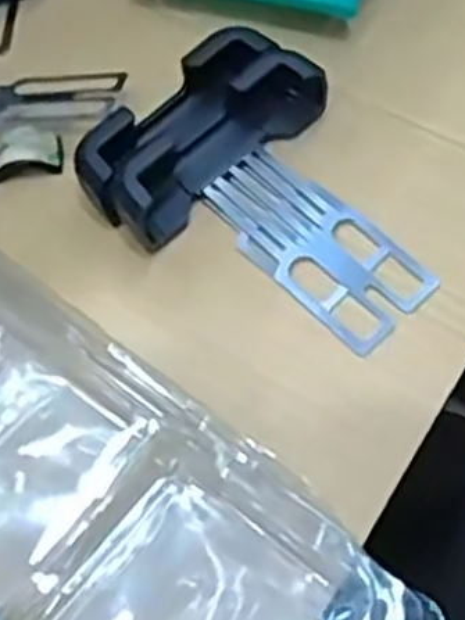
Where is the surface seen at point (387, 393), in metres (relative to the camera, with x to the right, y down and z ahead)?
(0.057, 0.030, 0.347)

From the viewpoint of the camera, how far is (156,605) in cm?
32.5

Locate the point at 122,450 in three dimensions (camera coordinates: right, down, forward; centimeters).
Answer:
(-3.7, 4.8, 34.0)

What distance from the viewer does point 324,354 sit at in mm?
357

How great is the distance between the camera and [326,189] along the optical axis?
38.6cm

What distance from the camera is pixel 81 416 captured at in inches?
13.76

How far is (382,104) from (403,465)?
0.517ft

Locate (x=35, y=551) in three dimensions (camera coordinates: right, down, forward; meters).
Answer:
(-0.066, 0.081, 0.338)

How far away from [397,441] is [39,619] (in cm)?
13.4

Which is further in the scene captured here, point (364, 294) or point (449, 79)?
point (449, 79)

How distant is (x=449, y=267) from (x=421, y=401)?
0.056 meters

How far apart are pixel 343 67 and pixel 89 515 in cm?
21.5

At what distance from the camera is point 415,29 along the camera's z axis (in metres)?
0.418

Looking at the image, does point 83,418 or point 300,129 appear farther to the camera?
point 300,129

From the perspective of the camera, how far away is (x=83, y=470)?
1.127ft

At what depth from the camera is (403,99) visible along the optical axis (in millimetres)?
400

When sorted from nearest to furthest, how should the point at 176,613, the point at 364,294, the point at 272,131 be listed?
the point at 176,613
the point at 364,294
the point at 272,131

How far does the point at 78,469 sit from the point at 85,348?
0.043 m

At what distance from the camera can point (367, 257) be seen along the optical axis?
368mm

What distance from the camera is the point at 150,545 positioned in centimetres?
33.0

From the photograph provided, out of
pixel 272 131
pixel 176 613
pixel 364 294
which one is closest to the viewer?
pixel 176 613

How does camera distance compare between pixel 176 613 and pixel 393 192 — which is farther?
pixel 393 192

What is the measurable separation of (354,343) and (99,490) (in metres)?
0.105
